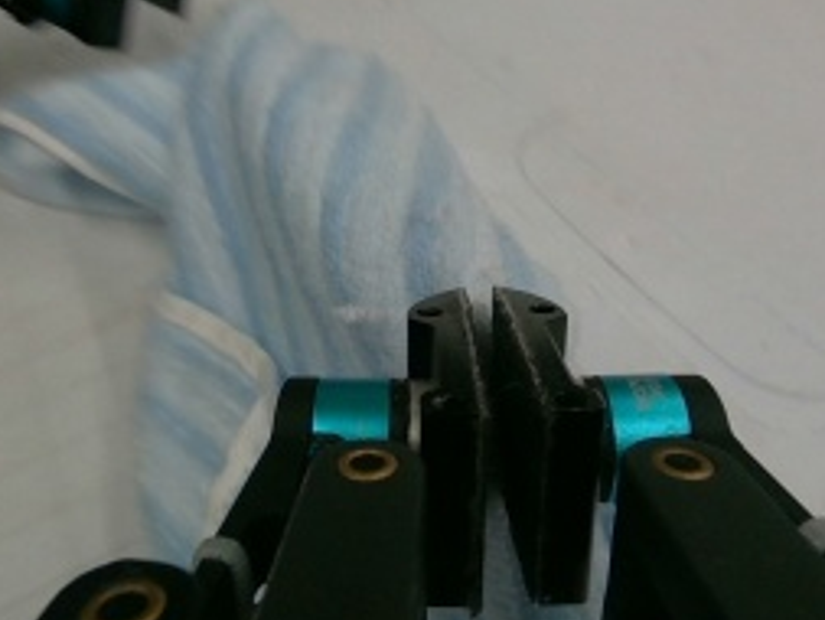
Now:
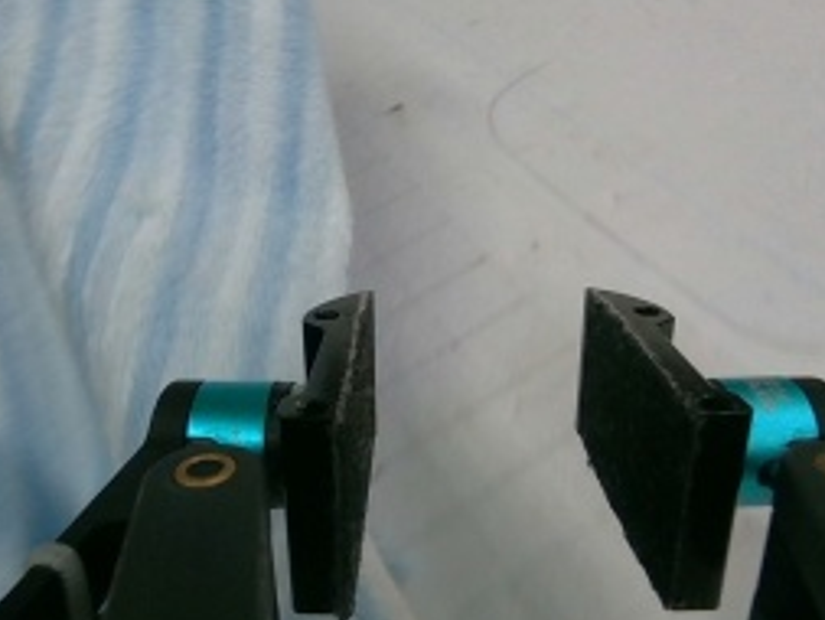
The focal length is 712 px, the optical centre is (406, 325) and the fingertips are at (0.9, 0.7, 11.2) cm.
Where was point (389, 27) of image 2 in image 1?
[428, 60]
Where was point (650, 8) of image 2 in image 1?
[668, 65]
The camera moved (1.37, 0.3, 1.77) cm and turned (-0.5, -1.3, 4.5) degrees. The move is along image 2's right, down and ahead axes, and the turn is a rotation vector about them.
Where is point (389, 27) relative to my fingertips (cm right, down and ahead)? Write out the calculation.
Same point in image 1: (428, 60)
Lens distortion: small
Corrected for the turn = (428, 60) rotated by (0.5, 1.3, -4.5) degrees = (423, 51)
Disparity in x = 423 - 389 = 34 px
Pixels from centre = 423 - 406 = 17 px
Depth = (focal length * move right - pixels from centre * move ahead) / disparity = (712 * 1.37 - 17 * 1.77) / 34 = (975.44 - 30.09) / 34 = 945.35 / 34 = 27.8 cm
Right of the camera = (x - centre x) * depth / focal length = (389 - 406) * 27.8 / 712 = -0.7 cm
Down from the camera = (y - centre y) * depth / focal length = (27 - 325) * 27.8 / 712 = -11.6 cm
From the fingertips = (right, down, depth) - fingertips = (-0.7, -11.6, 27.8) - (0.9, 0.7, 11.2) = (-1.6, -12.3, 16.6) cm
If I closed now, would that point be between the fingertips? no
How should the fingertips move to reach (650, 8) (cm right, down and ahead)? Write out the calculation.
Same point in image 1: (668, 65)
Lens distortion: small
Corrected for the turn = (668, 65) rotated by (0.5, 1.3, -4.5) degrees = (666, 35)
Disparity in y = 35 - 8 = 27 px
Pixels from centre = 35 - 325 = -290 px
Depth = (focal length * move down - pixels from centre * move ahead) / disparity = (712 * 0.3 - (-290) * 1.77) / 27 = (213.6 - (-513.3)) / 27 = 726.9 / 27 = 26.9 cm
Right of the camera = (x - centre x) * depth / focal length = (650 - 406) * 26.9 / 712 = 9.2 cm
Down from the camera = (y - centre y) * depth / focal length = (8 - 325) * 26.9 / 712 = -12.0 cm
From the fingertips = (right, down, depth) - fingertips = (9.2, -12.0, 26.9) - (0.9, 0.7, 11.2) = (8.3, -12.7, 15.7) cm
If I closed now, would that point be between the fingertips? no
